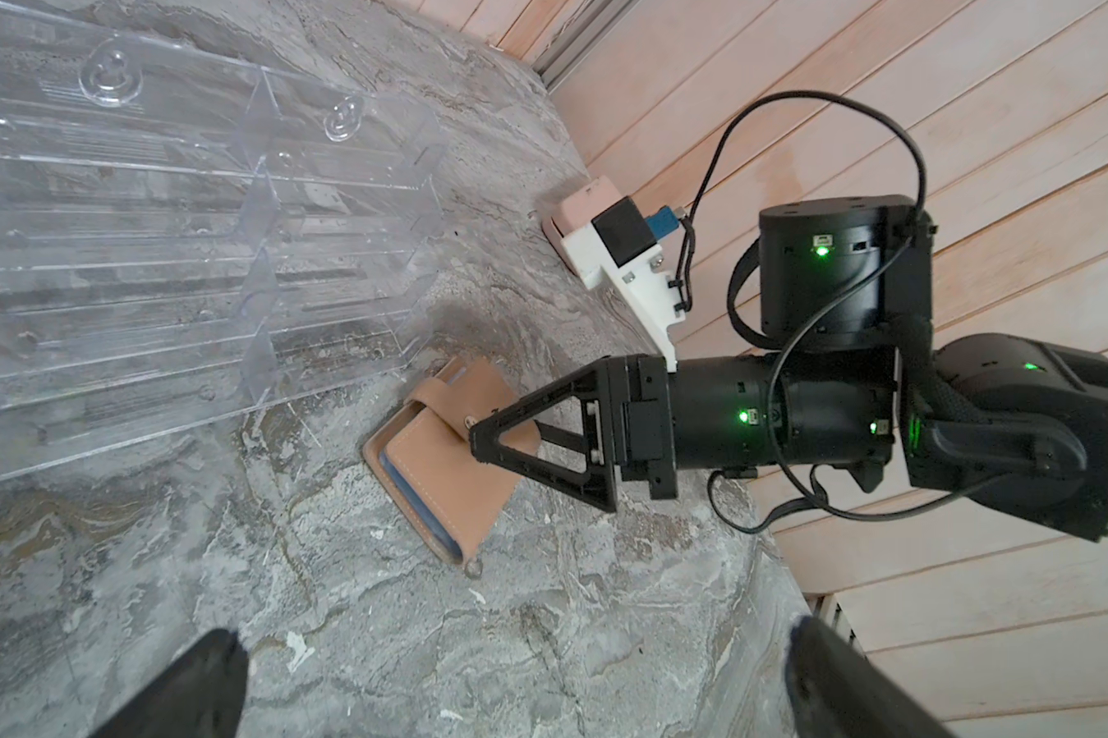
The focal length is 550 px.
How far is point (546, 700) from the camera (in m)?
0.303
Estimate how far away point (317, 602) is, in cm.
24.1
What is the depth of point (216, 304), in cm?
26.9
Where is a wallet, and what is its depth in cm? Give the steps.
Location: (448, 493)
Edge pixels: (412, 390), (502, 509)
Size in pixels = √((502 - 412)² + (509 - 390)²) = 149 px
Physical size ≈ 8.2 cm
Depth = focal length · physical size / size in pixels = 550 · 8.2 / 149 = 30.3 cm
